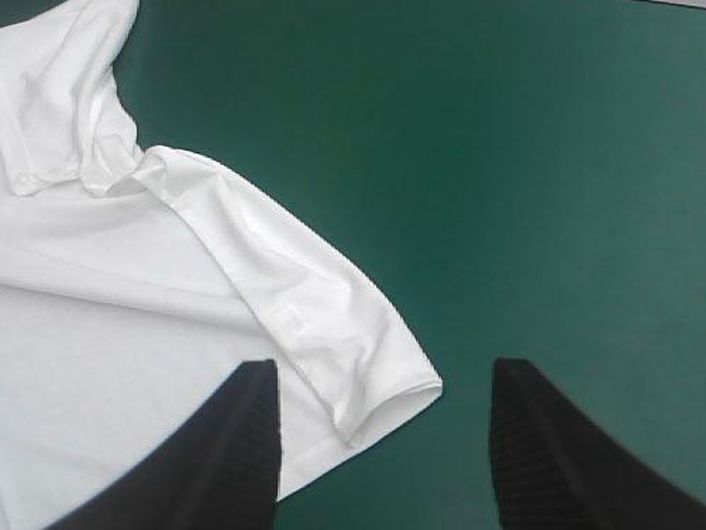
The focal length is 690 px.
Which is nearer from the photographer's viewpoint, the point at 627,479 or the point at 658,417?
the point at 627,479

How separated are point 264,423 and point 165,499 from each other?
0.099ft

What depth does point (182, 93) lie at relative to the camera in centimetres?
61.2

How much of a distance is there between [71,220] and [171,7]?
0.237 meters

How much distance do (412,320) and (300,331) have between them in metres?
0.076

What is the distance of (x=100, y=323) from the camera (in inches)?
20.91

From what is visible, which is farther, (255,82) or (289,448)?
(255,82)

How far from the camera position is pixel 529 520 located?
0.099 metres

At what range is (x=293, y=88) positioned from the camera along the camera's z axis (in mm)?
576

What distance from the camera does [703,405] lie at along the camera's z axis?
0.386 m

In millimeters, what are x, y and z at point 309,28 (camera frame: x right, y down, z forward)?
(-38, -207, 601)

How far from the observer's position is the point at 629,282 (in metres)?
0.426

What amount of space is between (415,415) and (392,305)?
7.4cm

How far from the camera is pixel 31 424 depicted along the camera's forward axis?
20.10 inches

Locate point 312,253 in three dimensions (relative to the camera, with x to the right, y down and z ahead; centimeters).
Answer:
(-2.9, -0.9, 49.9)

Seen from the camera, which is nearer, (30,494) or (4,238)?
(30,494)

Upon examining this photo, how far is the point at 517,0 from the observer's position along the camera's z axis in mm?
544
